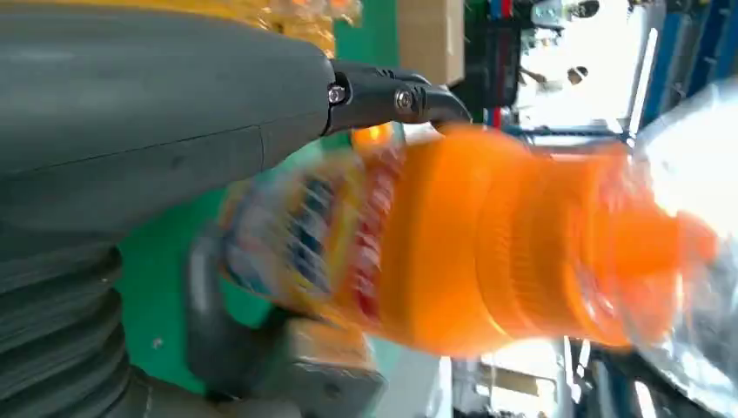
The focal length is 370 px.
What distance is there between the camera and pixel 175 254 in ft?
1.066

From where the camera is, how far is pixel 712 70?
2120 mm

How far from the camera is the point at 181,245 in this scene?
33.0 centimetres

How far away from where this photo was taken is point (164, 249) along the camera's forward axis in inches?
12.41

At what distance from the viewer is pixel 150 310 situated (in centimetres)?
30.4

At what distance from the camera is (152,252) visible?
30.4 cm

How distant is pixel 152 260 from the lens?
1.000 ft
